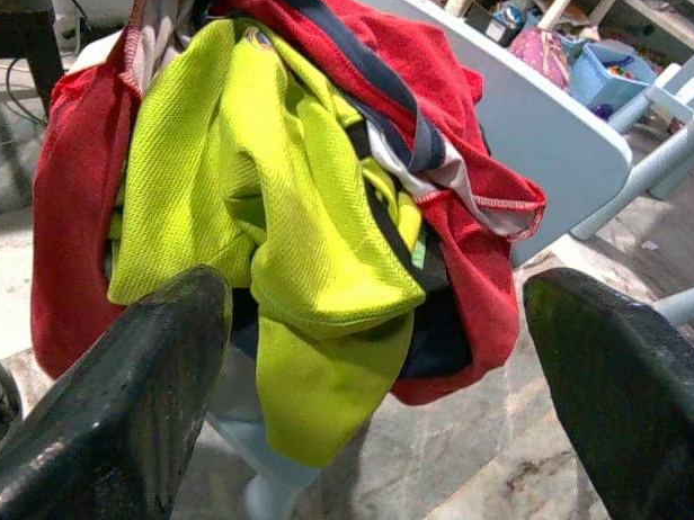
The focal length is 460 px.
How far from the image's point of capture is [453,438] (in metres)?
0.847

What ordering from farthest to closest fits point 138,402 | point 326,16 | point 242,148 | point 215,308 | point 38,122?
point 38,122
point 326,16
point 242,148
point 215,308
point 138,402

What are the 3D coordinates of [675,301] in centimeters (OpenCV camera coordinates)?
(77.3, 9.7, 106.1)

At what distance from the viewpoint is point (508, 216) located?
260mm

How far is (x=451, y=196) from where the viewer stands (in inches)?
9.45

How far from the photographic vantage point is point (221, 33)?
8.60 inches

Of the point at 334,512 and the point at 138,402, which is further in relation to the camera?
the point at 334,512

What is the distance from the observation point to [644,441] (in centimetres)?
6.6

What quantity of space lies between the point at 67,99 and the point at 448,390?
0.277 m

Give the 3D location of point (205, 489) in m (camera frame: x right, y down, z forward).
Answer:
(-0.220, 0.357, 0.704)

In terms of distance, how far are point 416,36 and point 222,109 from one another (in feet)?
0.430

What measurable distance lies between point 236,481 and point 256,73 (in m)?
0.687

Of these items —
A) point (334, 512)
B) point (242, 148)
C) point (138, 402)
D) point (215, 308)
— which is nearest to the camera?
point (138, 402)

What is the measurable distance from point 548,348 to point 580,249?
4.168 ft

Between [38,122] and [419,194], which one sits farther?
[38,122]

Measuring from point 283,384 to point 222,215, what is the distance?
8.7 centimetres

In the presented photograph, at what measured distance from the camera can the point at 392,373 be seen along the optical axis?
0.237m

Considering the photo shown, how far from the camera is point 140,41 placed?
21.3cm

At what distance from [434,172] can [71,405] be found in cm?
20.3

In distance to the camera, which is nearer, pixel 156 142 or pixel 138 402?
pixel 138 402

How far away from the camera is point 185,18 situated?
0.236 m

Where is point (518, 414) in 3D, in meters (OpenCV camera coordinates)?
(0.343, 0.309, 0.903)

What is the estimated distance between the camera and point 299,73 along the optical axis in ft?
0.742
